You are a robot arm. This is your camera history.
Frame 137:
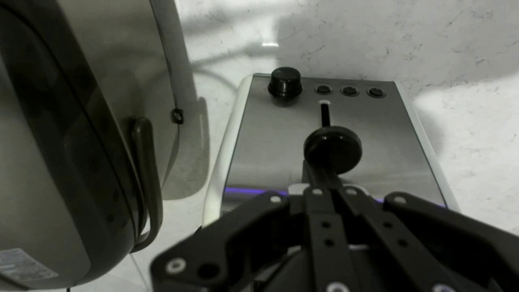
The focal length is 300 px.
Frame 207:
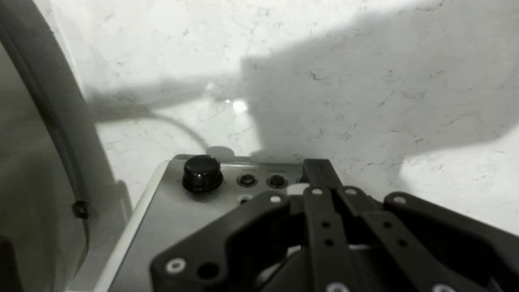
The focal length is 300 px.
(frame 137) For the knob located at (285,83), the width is 1.1 inches.
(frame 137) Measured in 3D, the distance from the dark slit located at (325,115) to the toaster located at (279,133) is 1.7 inches.
